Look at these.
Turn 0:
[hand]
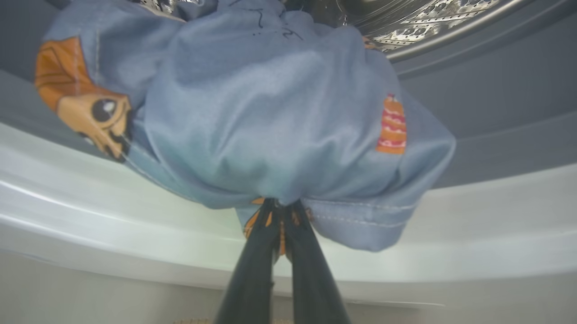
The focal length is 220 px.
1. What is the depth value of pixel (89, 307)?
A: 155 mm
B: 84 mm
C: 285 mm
C
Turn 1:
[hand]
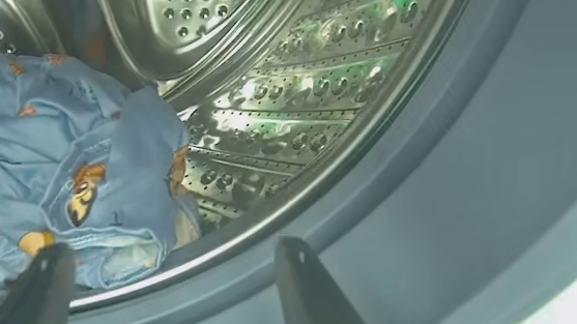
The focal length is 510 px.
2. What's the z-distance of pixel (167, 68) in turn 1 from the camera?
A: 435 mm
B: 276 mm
A
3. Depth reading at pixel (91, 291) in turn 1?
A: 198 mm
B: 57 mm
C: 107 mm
A
